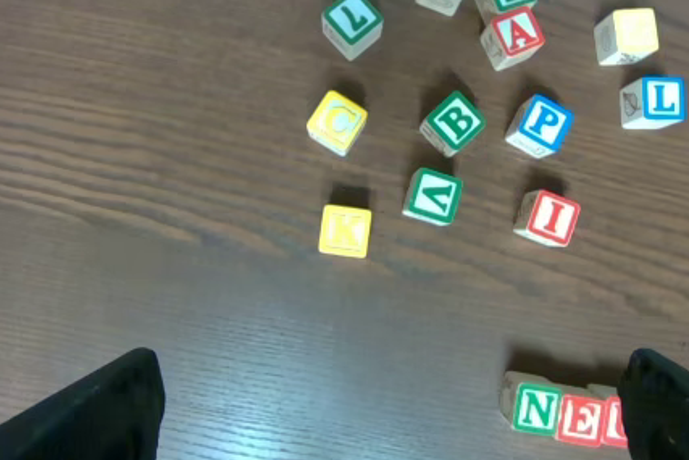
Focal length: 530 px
Input: From the viewpoint of someone standing in front of the camera but facing toward the lens, on which side, right or left, does the red-faced cube at column 547, row 218 sit relative to the yellow cube at column 339, row 118?
Output: Left
Input: If the picture were rotated 90 degrees to the right, would the green-faced cube at column 354, row 21 sit above or below the red-faced cube at column 547, row 218?
Output: Above
